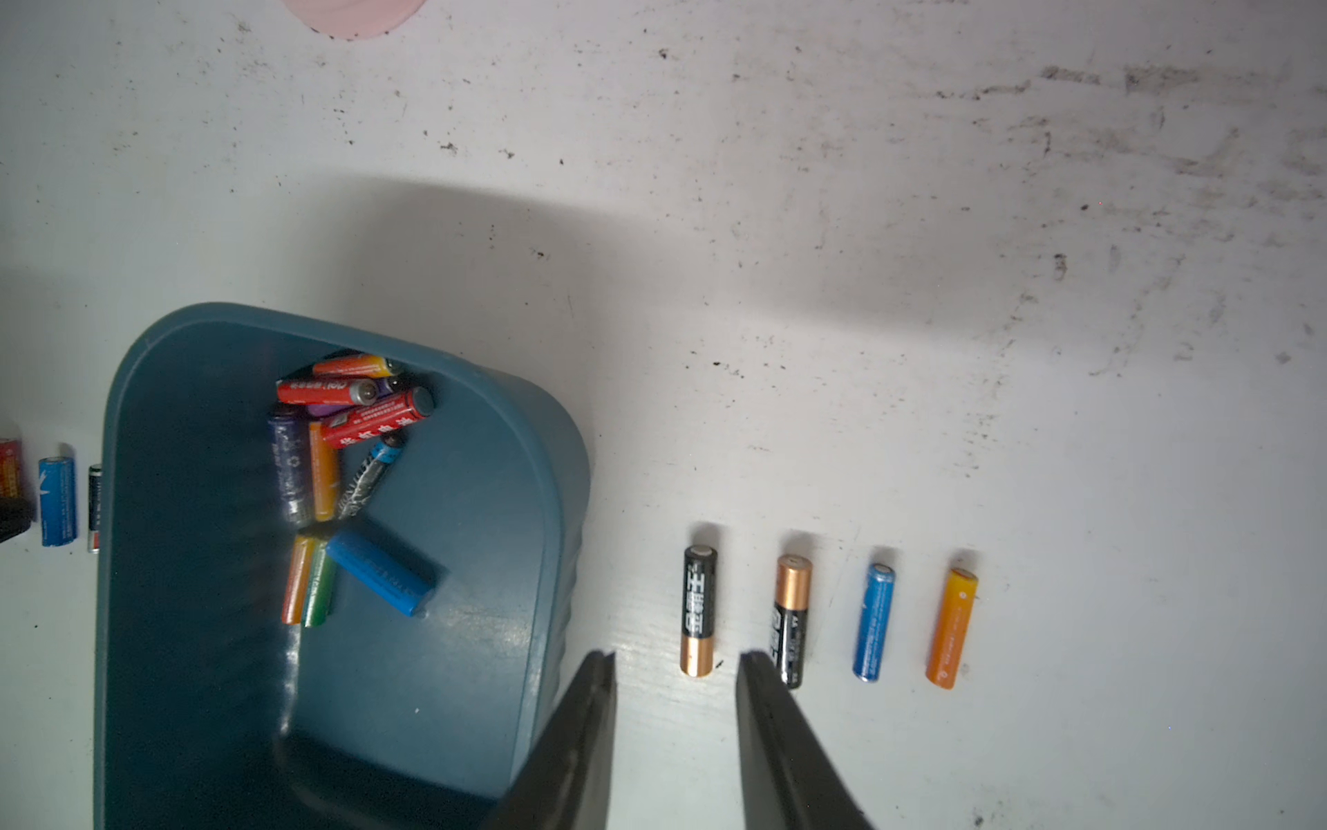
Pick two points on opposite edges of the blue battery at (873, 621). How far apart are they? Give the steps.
True span ≈ 4.5 cm
Edges: (865, 680), (882, 565)
Span in the image = √((882 - 865)² + (680 - 565)²) = 116 px
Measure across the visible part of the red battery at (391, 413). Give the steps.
True span ≈ 5.2 cm
Edges: (322, 437), (432, 399)
Span in the image = √((432 - 322)² + (437 - 399)²) = 116 px
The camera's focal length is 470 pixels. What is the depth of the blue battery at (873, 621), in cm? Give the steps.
Depth = focal length · true span / span in the image = 470 · 4.5 / 116 = 18.2 cm
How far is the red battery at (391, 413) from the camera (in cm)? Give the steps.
Depth = focal length · true span / span in the image = 470 · 5.2 / 116 = 21.1 cm
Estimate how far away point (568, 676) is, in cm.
21.4
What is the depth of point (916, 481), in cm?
18.3
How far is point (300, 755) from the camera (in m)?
0.233
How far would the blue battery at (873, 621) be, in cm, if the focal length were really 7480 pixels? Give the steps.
Depth = focal length · true span / span in the image = 7480 · 4.5 / 116 = 290.2 cm
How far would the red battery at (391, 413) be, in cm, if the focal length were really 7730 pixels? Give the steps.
Depth = focal length · true span / span in the image = 7730 · 5.2 / 116 = 346.5 cm
